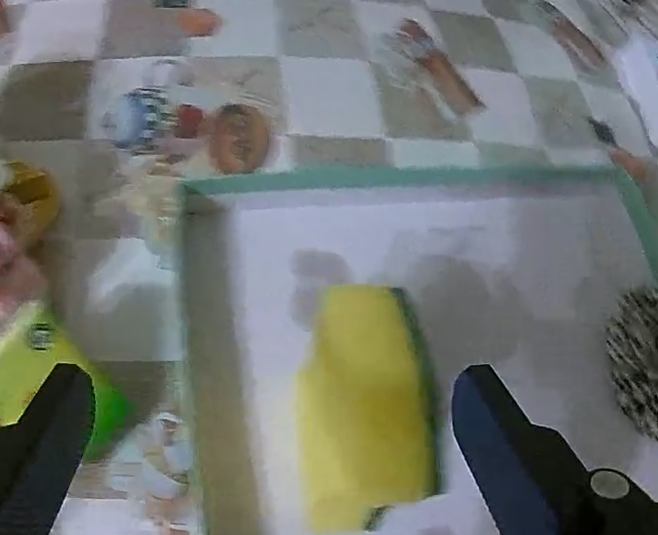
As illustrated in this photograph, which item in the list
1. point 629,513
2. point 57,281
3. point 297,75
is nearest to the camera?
point 629,513

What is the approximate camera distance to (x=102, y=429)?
0.219m

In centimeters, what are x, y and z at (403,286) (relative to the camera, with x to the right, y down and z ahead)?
(4.0, 1.0, 29.6)

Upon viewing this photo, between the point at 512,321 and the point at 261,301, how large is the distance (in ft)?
0.459

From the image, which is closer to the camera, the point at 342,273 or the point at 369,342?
the point at 369,342

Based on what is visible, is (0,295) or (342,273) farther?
(342,273)

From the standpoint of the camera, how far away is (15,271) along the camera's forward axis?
0.739ft

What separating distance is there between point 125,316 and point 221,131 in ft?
0.409

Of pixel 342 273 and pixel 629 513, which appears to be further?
pixel 342 273

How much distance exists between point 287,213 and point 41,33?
221 millimetres

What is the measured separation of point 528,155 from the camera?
363 millimetres

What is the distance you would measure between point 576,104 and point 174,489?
1.272 ft

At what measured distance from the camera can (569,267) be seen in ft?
1.070

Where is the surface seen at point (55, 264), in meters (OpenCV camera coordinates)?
(-0.140, 0.000, 0.263)

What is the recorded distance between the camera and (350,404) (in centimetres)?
16.7

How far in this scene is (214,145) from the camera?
31.2 centimetres

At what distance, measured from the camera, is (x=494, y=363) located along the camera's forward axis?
28.9cm

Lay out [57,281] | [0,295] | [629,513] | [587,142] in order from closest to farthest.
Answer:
[629,513] < [0,295] < [57,281] < [587,142]

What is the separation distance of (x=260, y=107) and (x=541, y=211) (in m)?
0.190

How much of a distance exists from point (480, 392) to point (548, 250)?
250 millimetres

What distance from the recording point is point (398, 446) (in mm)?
162

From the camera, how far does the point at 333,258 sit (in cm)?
29.4

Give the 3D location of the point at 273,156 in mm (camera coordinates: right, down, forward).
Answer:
(-32, -64, 317)
